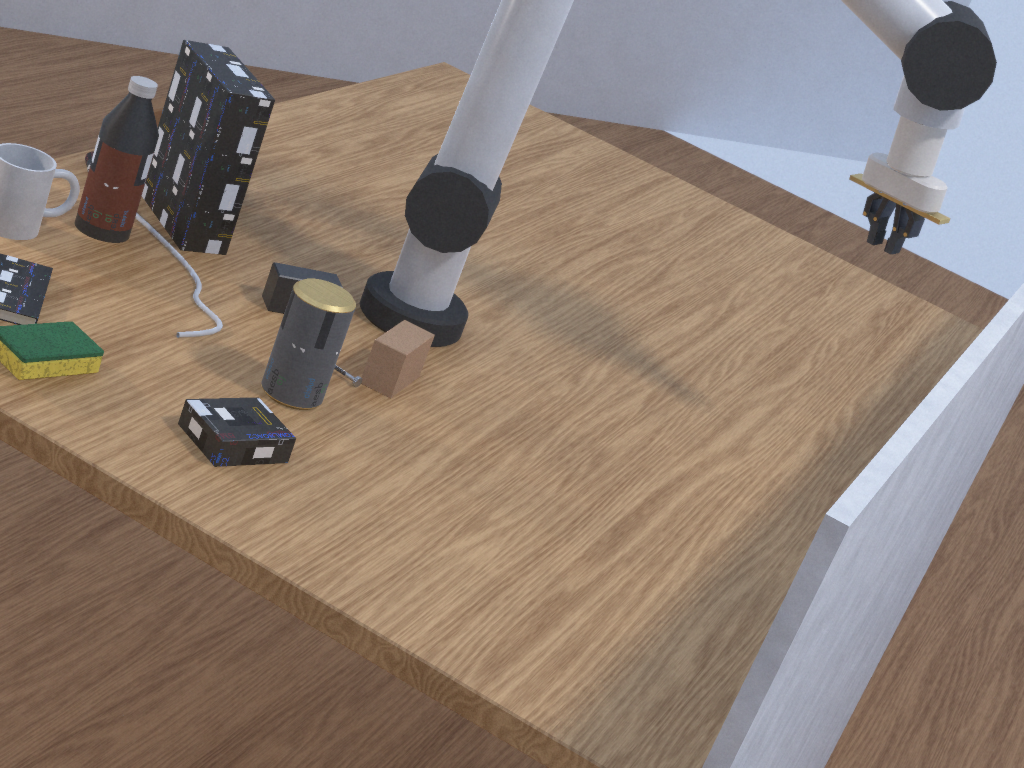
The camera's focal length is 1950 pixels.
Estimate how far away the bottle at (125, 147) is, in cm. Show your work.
Real span ≈ 18.9 cm
Edge pixels: (99, 239), (145, 78)
Span in pixels = sqrt((145 - 99)^2 + (239 - 78)^2) = 167 px
Depth = focal length * real span / span in pixels = 1950 * 18.9 / 167 = 220.7 cm
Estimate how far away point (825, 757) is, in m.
3.181
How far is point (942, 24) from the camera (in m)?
2.018
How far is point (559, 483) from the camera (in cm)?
205.5
